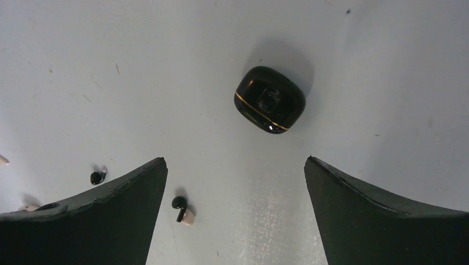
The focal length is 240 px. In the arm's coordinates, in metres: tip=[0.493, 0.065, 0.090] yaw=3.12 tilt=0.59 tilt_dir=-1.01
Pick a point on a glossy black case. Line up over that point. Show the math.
Glossy black case: pixel (269, 97)
Spot straight below the gripper: (258, 130)
Gap right in the image ≈ 0.008 m
Gap up in the image ≈ 0.029 m
Image right, in the arm's axes = (cos(yaw), sin(yaw)) = (cos(3.12), sin(3.12)) = (-1.000, 0.022)
Image up, in the arm's axes = (-sin(yaw), cos(yaw)) = (-0.022, -1.000)
Move = gap right × image right + gap up × image up = 0.008 × (-1.000, 0.022) + 0.029 × (-0.022, -1.000) = (-0.009, -0.029) m
New position = tip + move = (0.493, 0.065) + (-0.009, -0.029) = (0.484, 0.036) m
Distance to move = √((-0.009)² + (-0.029)²) = 0.030 m
Already lined up (within 0.02 m)? 0.030 ≥ 0.02, so no
